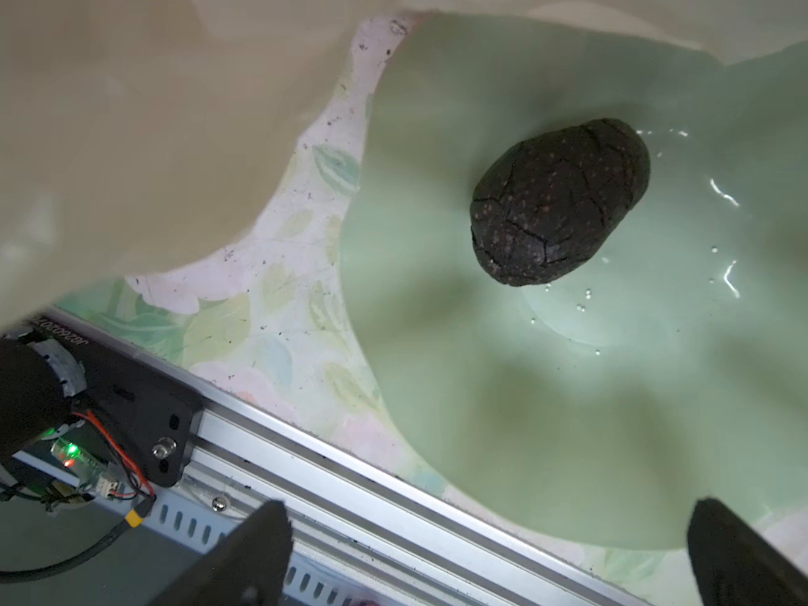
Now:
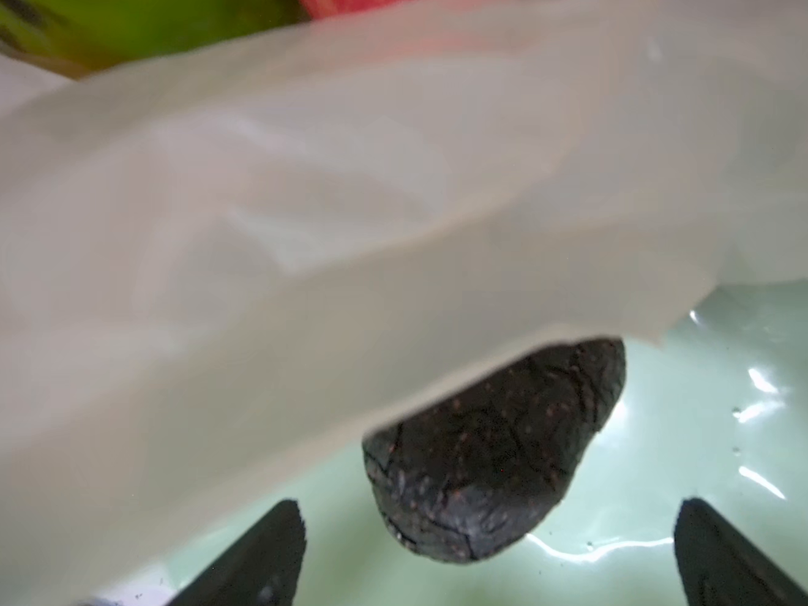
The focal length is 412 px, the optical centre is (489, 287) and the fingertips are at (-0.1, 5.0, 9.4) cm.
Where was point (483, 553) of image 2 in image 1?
[552, 261]
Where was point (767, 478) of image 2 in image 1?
[731, 283]
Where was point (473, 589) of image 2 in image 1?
[511, 367]
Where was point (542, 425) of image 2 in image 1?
[602, 174]
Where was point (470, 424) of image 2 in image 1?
[559, 167]
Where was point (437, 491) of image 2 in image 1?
[533, 206]
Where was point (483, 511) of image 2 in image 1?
[560, 223]
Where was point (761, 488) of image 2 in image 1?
[726, 288]
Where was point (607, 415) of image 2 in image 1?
[637, 197]
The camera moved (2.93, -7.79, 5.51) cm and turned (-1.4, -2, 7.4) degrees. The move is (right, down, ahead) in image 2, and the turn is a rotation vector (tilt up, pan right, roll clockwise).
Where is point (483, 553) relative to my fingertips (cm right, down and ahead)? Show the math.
Same point in image 1: (552, 261)
Lens distortion: small
Corrected for the turn = (552, 261) rotated by (1.4, 2, -7.4) degrees = (562, 242)
Disparity in y = 242 - 553 = -311 px
Pixels from centre = 242 - 287 = -45 px
Depth = (focal length * move down - pixels from centre * move ahead) / disparity = (412 * (-7.79) - (-45) * 5.51) / (-311) = (-3209.48 - (-247.95)) / (-311) = -2961.53 / (-311) = 9.5 cm
Right of the camera ≈ -0.1 cm
Down from the camera ≈ 5.7 cm
Offset = (right, down, depth) - fingertips = (-0.1, 5.7, 9.5) - (-0.1, 5.0, 9.4) = (0.0, 0.7, 0.1) cm
Between the fingers? yes
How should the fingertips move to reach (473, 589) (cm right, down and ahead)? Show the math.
Same point in image 1: (511, 367)
Lens distortion: small
Corrected for the turn = (511, 367) rotated by (1.4, 2, -7.4) degrees = (535, 352)
Disparity in y = 352 - 589 = -237 px
Pixels from centre = 352 - 287 = 65 px
Depth = (focal length * move down - pixels from centre * move ahead) / disparity = (412 * (-7.79) - 65 * 5.51) / (-237) = (-3209.48 - 358.15) / (-237) = -3567.63 / (-237) = 15.1 cm
Right of the camera ≈ -0.6 cm
Down from the camera ≈ 10.3 cm
Offset = (right, down, depth) - fingertips = (-0.6, 10.3, 15.1) - (-0.1, 5.0, 9.4) = (-0.5, 5.3, 5.7) cm
Between the fingers? no
